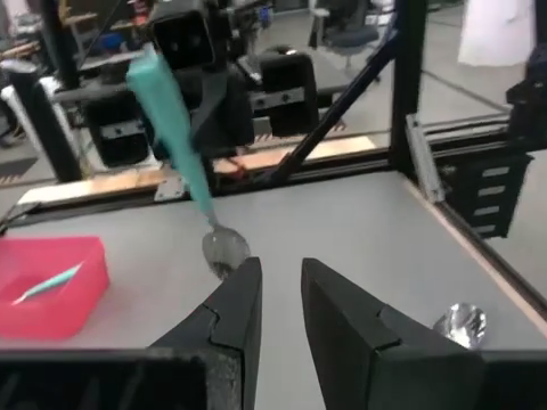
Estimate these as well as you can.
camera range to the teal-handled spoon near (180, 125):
21.3 centimetres.
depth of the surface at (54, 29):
88.6 centimetres.
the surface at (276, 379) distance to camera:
35.7 centimetres.
